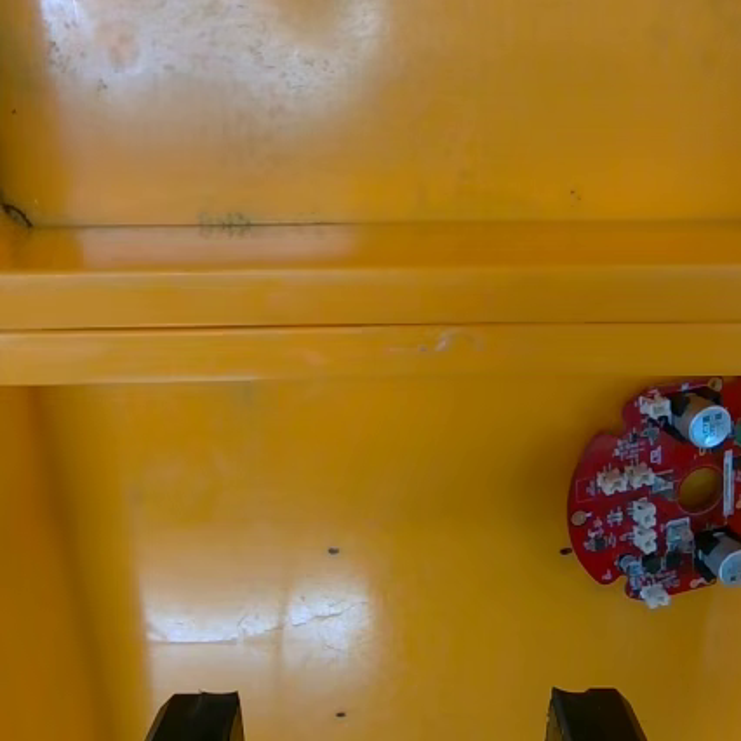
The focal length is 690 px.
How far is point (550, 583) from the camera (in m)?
0.28
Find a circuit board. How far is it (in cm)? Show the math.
Pixel: (634, 505)
Edges: (587, 569), (732, 433)
Apparent size = sqrt((732 - 587)^2 + (569 - 433)^2) = 199 px
Physical size ≈ 7.5 cm
Distance from the camera = focal length * physical size / apparent size = 690 * 7.5 / 199 = 26.0 cm
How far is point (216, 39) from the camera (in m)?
0.22
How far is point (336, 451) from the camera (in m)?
0.26
